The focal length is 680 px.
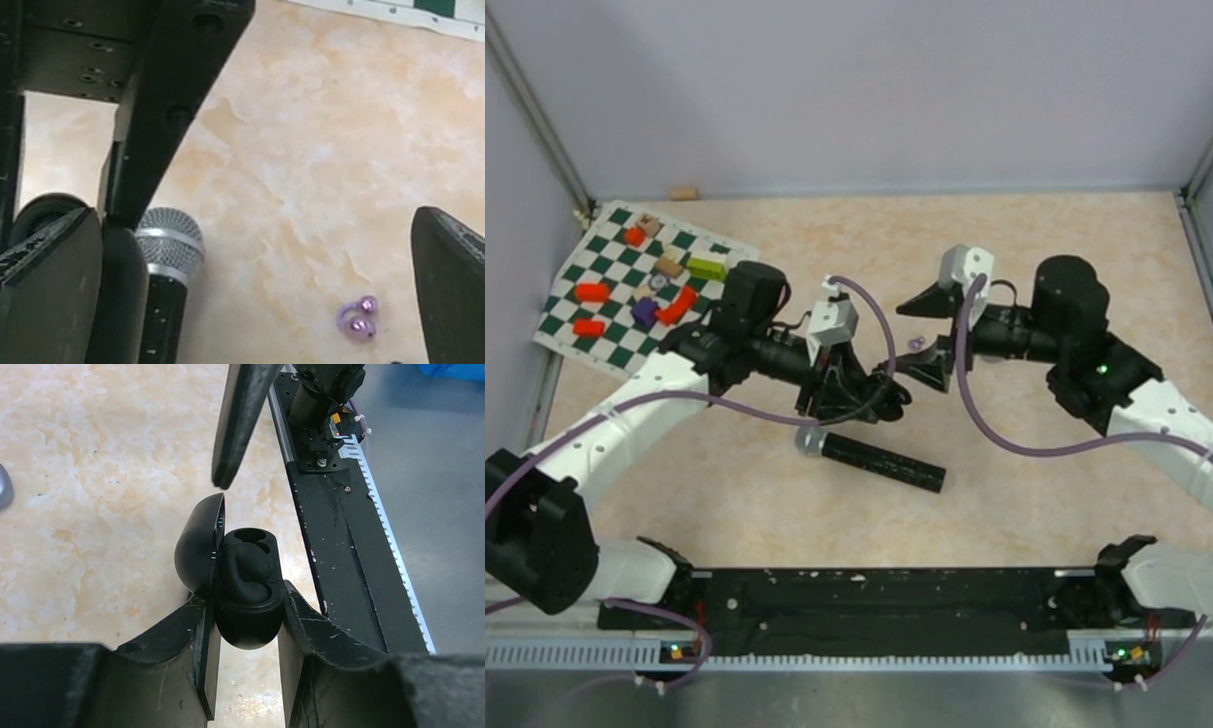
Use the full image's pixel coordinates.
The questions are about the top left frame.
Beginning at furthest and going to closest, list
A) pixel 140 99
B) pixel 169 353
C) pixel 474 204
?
pixel 474 204 > pixel 169 353 > pixel 140 99

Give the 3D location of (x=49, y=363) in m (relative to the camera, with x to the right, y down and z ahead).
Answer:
(-0.031, 0.029, 0.115)

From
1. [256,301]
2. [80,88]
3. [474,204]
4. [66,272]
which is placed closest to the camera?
[66,272]

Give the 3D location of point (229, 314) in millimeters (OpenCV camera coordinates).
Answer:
(-7, 83, 437)

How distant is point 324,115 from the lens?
20.40 inches

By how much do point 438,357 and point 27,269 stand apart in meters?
0.07

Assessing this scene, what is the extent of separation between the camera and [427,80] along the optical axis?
54.0 centimetres

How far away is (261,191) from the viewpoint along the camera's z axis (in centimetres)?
48.2

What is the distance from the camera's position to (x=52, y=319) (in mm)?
117

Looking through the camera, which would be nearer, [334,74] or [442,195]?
[442,195]

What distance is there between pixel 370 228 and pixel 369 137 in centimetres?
7.6

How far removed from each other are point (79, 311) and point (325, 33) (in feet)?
1.52

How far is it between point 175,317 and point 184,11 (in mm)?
274

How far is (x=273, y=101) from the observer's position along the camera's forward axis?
52.3cm

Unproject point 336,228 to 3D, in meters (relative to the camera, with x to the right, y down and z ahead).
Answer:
(0.066, 0.031, 0.471)

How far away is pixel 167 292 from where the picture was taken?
1.322ft

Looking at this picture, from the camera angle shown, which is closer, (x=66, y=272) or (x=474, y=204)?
(x=66, y=272)

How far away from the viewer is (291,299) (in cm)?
44.4

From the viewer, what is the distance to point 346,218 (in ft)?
1.56

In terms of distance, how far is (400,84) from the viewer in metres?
0.54

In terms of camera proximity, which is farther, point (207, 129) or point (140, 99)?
point (207, 129)

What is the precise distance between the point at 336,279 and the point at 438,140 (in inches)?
5.62

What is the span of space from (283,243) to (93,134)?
16.1cm
